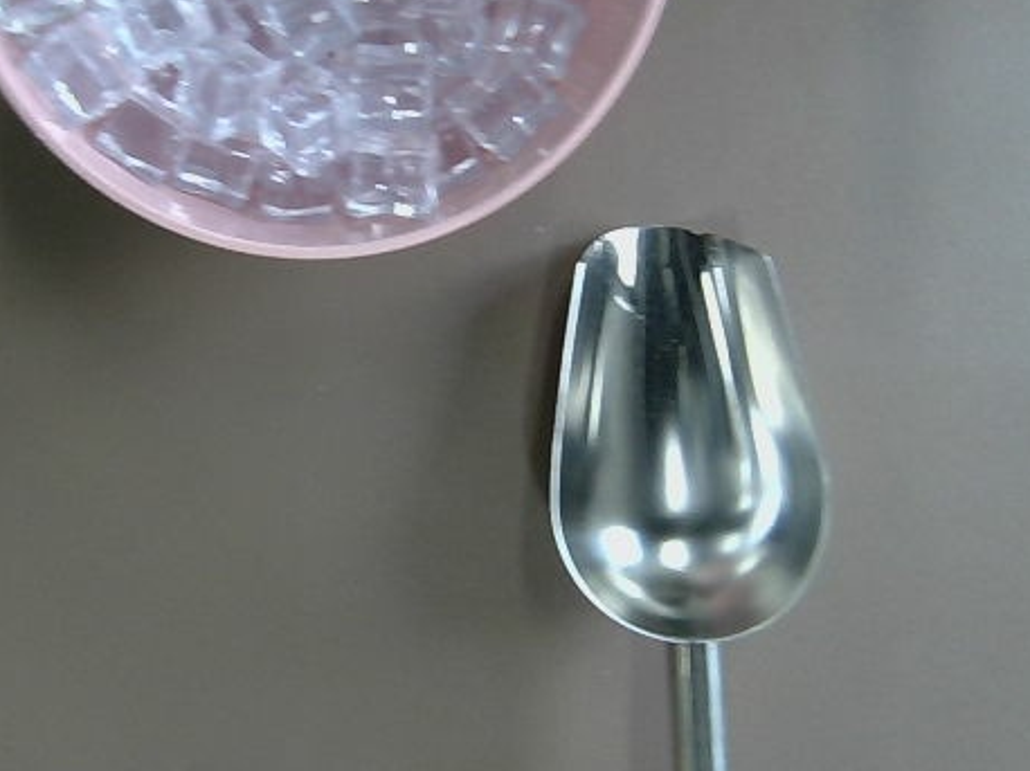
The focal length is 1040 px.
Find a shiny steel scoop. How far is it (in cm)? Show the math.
Position in the image: (687, 475)
Opposite edges: (567, 565), (810, 565)
Size in pixels = 810 - 567 = 243 px
Physical size: about 8.6 cm
Distance from the camera = focal length * physical size / size in pixels = 1040 * 8.6 / 243 = 36.8 cm
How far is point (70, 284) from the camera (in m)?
0.38
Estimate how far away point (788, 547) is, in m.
0.37
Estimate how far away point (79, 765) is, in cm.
39.8
